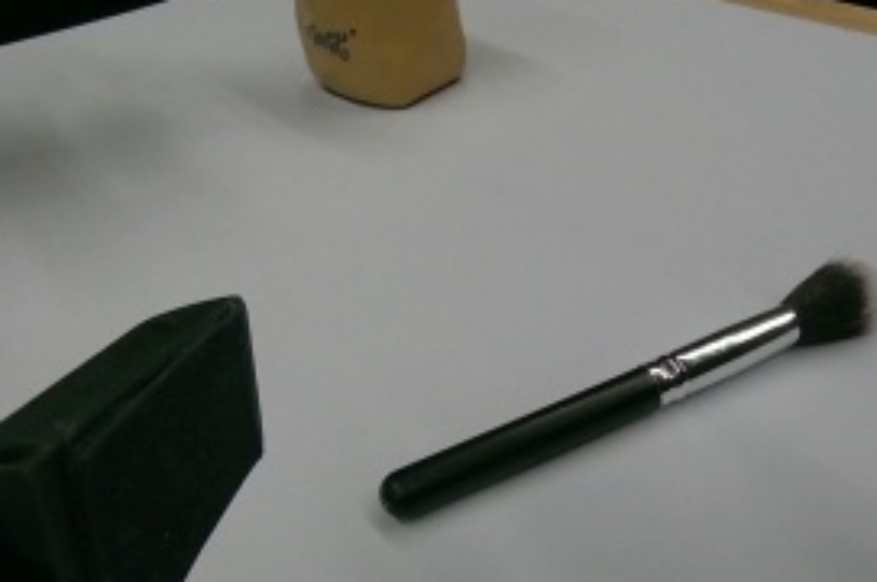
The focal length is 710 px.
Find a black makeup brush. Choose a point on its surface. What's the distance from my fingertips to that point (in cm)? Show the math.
Where the fingertips would meet: at (588, 335), depth ≈ 11.2 cm
Black makeup brush: at (635, 389), depth ≈ 18.1 cm
Ahead = object depth − fingertip depth = 18.1 − 11.2 = 6.9 cm
Right of the fingertips ≈ 1.8 cm
Down from the fingertips ≈ 1.8 cm
Straight-line distance = √(ahead² + right² + down²) = √(6.9² + 1.8² + 1.8²) = 7.4 cm
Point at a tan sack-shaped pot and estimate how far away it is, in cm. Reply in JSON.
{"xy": [377, 1], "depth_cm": 31.1}
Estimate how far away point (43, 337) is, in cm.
22.9
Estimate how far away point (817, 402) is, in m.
0.19
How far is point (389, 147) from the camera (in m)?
0.31
